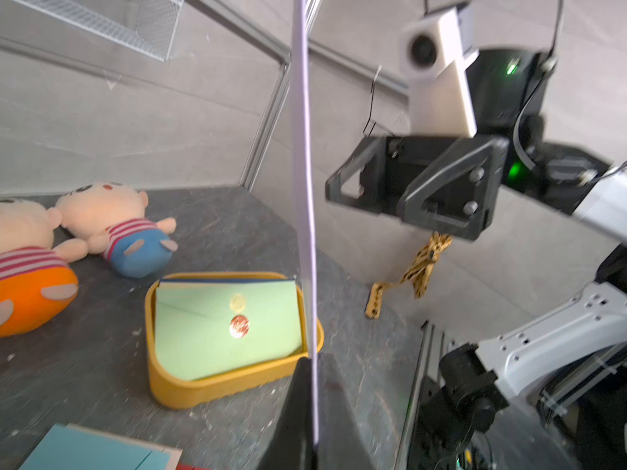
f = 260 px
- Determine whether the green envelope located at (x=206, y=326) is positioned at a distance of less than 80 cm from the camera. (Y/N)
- Y
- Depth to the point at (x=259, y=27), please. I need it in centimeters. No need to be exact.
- approx. 67 cm
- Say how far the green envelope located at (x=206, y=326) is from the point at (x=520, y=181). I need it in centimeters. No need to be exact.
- approx. 40 cm
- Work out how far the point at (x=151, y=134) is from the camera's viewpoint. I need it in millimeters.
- approx. 610 mm
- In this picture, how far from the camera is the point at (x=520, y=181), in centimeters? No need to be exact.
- approx. 24 cm
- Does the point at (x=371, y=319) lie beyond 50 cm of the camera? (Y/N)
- Y
